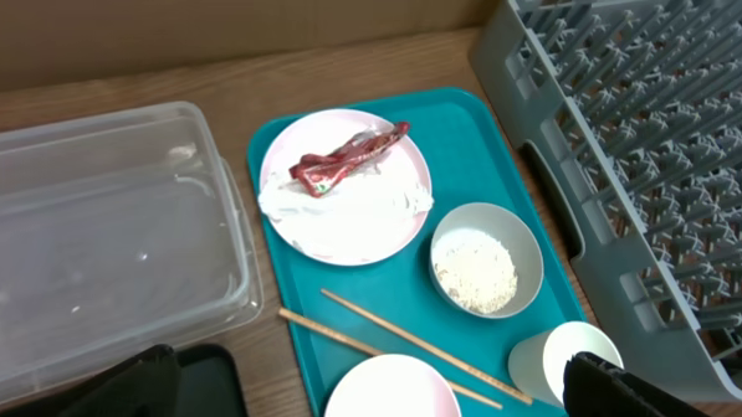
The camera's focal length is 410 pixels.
Query: in this photo, which way does the cup have to slide to end up at the plate @ (393, 405): right or left?
Result: Left.
Query: Do the gripper's fingertips sit more than 7 in away from the red wrapper, measured in a straight line? (yes/no)
Result: Yes.
Query: To get the plate @ (393, 405) to the bowl @ (485, 217), which way does it have to go in the frame: down or up?
Result: Up.
Query: which direction does the red wrapper need to be dragged to reach the bowl @ (485, 217), right or left?
Result: Right.
